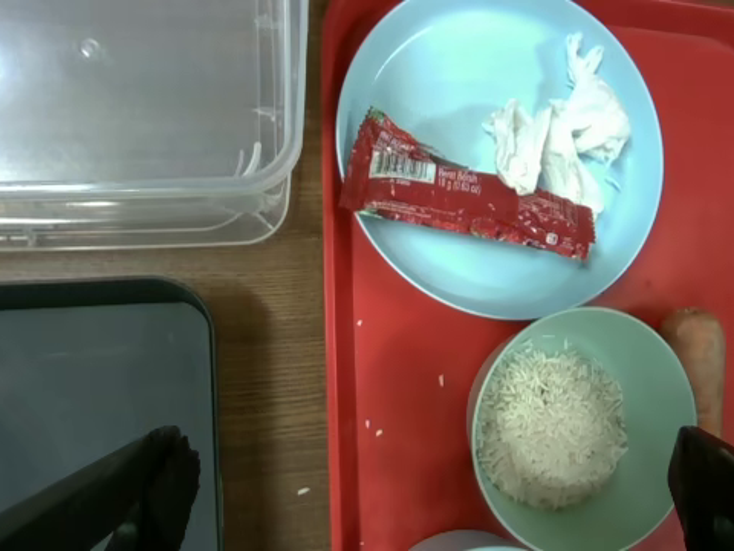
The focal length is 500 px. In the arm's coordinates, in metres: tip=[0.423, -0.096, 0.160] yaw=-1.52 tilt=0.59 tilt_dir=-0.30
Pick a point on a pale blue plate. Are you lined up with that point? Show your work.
Pale blue plate: at (448, 260)
Going straight down, the gripper lands at: (357, 370)
Gap right in the picture ~ 0.046 m
Gap up in the picture ~ 0.058 m
Picture right, in the arm's axes = (cos(yaw), sin(yaw)) = (cos(-1.52), sin(-1.52)) = (0.051, -0.999)
Picture up, in the arm's axes = (-sin(yaw), cos(yaw)) = (0.999, 0.051)
Move = gap right * picture right + gap up * picture up = 0.046 * (0.051, -0.999) + 0.058 * (0.999, 0.051) = (0.060, -0.043) m
Goal = tip + move = (0.423, -0.096) + (0.060, -0.043) = (0.483, -0.139) m
Length of the move = sqrt(0.060**2 + (-0.043)**2) = 0.074 m
Lined up (within 0.02 m)? 0.074 >= 0.02, so no
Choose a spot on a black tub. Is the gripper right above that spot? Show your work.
Black tub: at (68, 384)
Going straight down, the gripper lands at: (357, 370)
Gap right in the picture ~ -0.133 m
Gap up in the picture ~ -0.006 m
Picture right, in the arm's axes = (cos(yaw), sin(yaw)) = (cos(-1.52), sin(-1.52)) = (0.051, -0.999)
Picture up, in the arm's axes = (-sin(yaw), cos(yaw)) = (0.999, 0.051)
Move = gap right * picture right + gap up * picture up = -0.133 * (0.051, -0.999) + (-0.006) * (0.999, 0.051) = (-0.013, 0.133) m
Goal = tip + move = (0.423, -0.096) + (-0.013, 0.133) = (0.410, 0.037) m
Length of the move = sqrt((-0.013)**2 + 0.133**2) = 0.134 m
Lined up (within 0.02 m)? 0.134 >= 0.02, so no
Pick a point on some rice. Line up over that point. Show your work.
Rice: at (554, 426)
Going straight down, the gripper lands at: (357, 370)
Gap right in the picture ~ 0.102 m
Gap up in the picture ~ -0.029 m
Picture right, in the arm's axes = (cos(yaw), sin(yaw)) = (cos(-1.52), sin(-1.52)) = (0.051, -0.999)
Picture up, in the arm's axes = (-sin(yaw), cos(yaw)) = (0.999, 0.051)
Move = gap right * picture right + gap up * picture up = 0.102 * (0.051, -0.999) + (-0.029) * (0.999, 0.051) = (-0.024, -0.103) m
Goal = tip + move = (0.423, -0.096) + (-0.024, -0.103) = (0.399, -0.199) m
Length of the move = sqrt((-0.024)**2 + (-0.103)**2) = 0.106 m
Lined up before moving (within 0.02 m)? 0.106 >= 0.02, so no
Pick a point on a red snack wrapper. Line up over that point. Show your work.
Red snack wrapper: at (464, 190)
Going straight down, the gripper lands at: (357, 370)
Gap right in the picture ~ 0.047 m
Gap up in the picture ~ 0.090 m
Picture right, in the arm's axes = (cos(yaw), sin(yaw)) = (cos(-1.52), sin(-1.52)) = (0.051, -0.999)
Picture up, in the arm's axes = (-sin(yaw), cos(yaw)) = (0.999, 0.051)
Move = gap right * picture right + gap up * picture up = 0.047 * (0.051, -0.999) + 0.090 * (0.999, 0.051) = (0.092, -0.042) m
Goal = tip + move = (0.423, -0.096) + (0.092, -0.042) = (0.515, -0.138) m
Length of the move = sqrt(0.092**2 + (-0.042)**2) = 0.101 m
Lined up before moving (within 0.02 m)? 0.101 >= 0.02, so no
